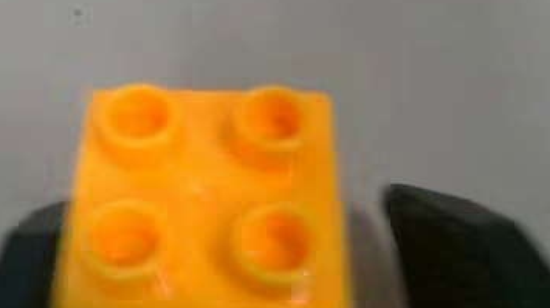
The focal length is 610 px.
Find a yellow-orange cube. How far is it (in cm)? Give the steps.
Position in the image: (203, 276)
Edge pixels: (63, 240), (346, 243)
Apparent size = √((346 − 63)² + (243 − 240)²) = 283 px
Real size ≈ 3.4 cm
Depth = focal length × real size / apparent size = 610 × 3.4 / 283 = 7.3 cm
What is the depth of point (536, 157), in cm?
11.3
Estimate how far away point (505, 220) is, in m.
0.079
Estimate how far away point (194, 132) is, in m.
0.079
